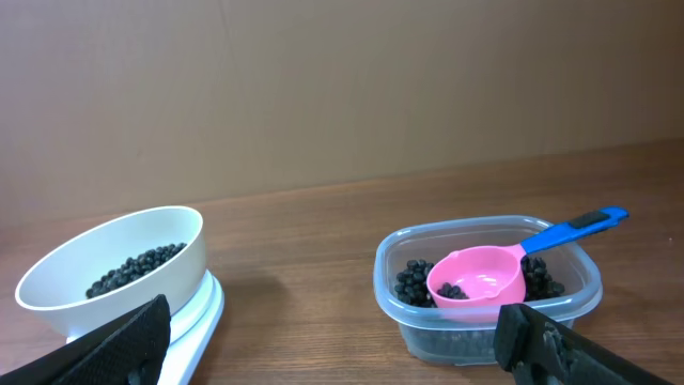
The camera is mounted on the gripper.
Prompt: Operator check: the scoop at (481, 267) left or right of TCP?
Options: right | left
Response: right

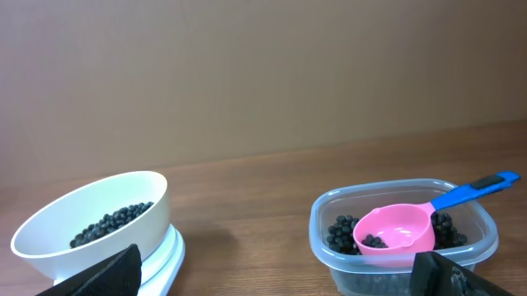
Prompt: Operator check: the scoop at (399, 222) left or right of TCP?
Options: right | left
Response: right

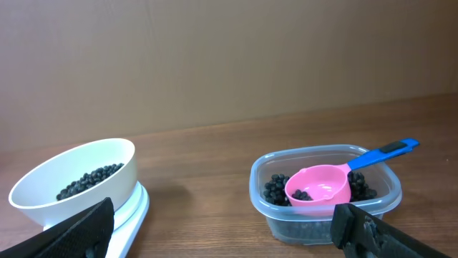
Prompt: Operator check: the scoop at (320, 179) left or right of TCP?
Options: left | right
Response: right

